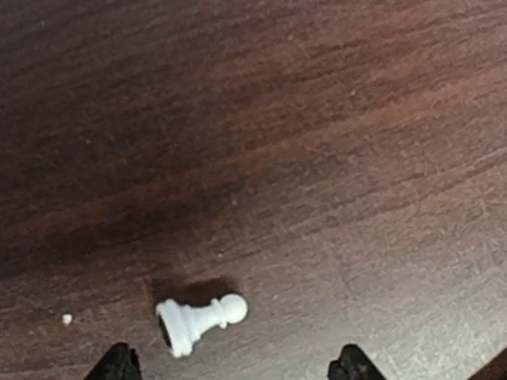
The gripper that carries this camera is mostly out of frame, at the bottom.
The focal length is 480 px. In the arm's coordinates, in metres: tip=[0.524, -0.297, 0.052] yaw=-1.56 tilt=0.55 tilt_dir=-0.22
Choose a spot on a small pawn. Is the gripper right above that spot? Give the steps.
Small pawn: at (184, 323)
Where the gripper would land: (216, 319)
Offset right in the image ~ -0.009 m
Offset up in the image ~ -0.001 m
Image right, in the arm's axes = (cos(yaw), sin(yaw)) = (cos(-1.56), sin(-1.56)) = (0.011, -1.000)
Image up, in the arm's axes = (-sin(yaw), cos(yaw)) = (1.000, 0.011)
Move = offset right * image right + offset up * image up = -0.009 * (0.011, -1.000) + (-0.001) * (1.000, 0.011) = (-0.001, 0.009) m
Target = tip + move = (0.524, -0.297) + (-0.001, 0.009) = (0.523, -0.288) m
Length of the move = sqrt((-0.001)**2 + 0.009**2) = 0.009 m
Lined up (within 0.02 m)? 0.009 < 0.02, so yes
